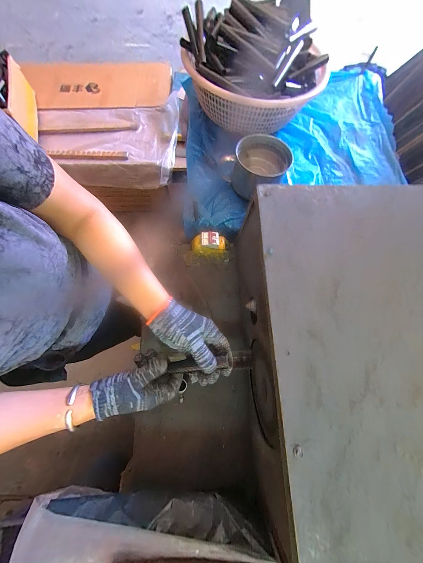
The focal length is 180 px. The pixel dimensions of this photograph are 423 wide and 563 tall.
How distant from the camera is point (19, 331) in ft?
0.70

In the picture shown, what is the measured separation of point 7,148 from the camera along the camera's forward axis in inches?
6.69

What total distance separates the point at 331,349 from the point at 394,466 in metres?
0.14

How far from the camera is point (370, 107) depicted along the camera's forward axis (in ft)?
2.13

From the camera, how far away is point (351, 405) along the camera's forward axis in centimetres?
23.9

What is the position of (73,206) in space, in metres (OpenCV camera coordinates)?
(-0.192, -0.105, 0.255)

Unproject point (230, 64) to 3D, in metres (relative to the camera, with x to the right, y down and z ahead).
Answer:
(0.050, -0.553, 0.467)

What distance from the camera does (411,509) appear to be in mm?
212

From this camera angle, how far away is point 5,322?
0.19 metres

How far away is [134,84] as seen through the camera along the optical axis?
1.16 m

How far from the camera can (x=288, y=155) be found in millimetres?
484

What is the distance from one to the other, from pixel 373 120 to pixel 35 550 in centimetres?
128.1

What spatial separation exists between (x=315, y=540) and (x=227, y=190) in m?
0.63

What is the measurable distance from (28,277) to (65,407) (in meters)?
0.20

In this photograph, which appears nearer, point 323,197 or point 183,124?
point 323,197

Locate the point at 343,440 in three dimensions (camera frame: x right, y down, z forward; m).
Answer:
(0.165, 0.199, 0.230)

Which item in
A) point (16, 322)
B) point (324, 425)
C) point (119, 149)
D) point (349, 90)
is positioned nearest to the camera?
point (16, 322)

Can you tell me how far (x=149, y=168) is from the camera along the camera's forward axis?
3.453ft

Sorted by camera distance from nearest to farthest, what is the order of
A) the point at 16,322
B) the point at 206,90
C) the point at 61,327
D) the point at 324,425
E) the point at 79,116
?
the point at 16,322
the point at 324,425
the point at 61,327
the point at 206,90
the point at 79,116

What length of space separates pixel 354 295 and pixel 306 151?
52.2 centimetres

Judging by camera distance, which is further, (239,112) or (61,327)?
(239,112)

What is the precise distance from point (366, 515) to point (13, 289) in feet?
1.52
